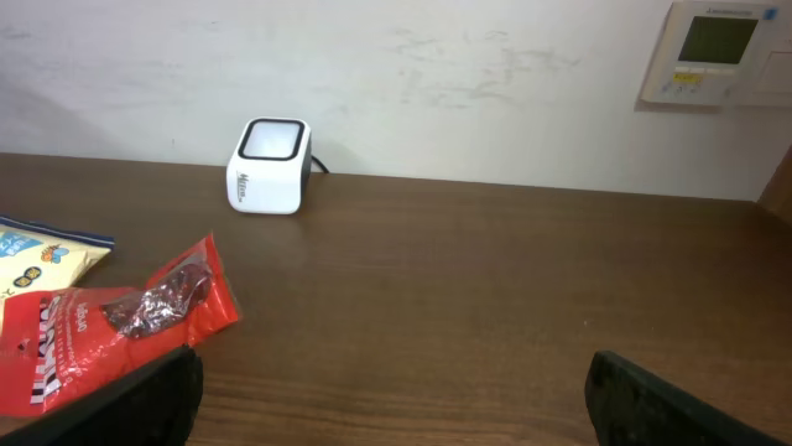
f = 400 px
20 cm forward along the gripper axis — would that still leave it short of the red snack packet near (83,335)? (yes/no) no
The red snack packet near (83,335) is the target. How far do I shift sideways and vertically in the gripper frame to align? 21.1 cm to the left / 11.1 cm down.
